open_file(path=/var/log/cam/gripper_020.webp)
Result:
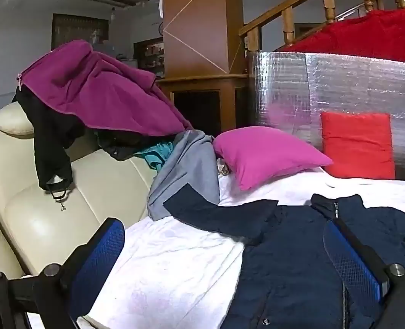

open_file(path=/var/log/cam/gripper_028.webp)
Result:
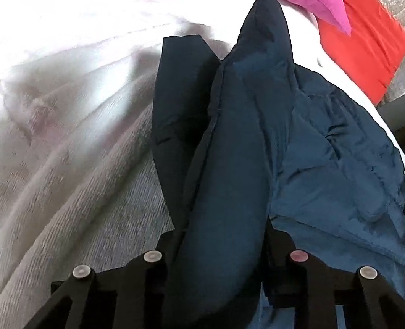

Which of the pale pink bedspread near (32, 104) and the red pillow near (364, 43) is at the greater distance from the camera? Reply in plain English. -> The red pillow is deeper.
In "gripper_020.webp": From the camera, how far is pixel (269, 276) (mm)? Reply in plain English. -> The depth is 454mm.
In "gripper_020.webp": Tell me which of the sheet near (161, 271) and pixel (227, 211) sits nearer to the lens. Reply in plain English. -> Closer: the sheet near (161, 271)
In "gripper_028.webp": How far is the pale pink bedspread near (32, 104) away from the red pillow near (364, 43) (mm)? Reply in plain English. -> Best guess: 853mm.
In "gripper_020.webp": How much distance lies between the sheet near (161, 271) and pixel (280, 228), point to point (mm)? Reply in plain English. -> Around 338mm, point to point.
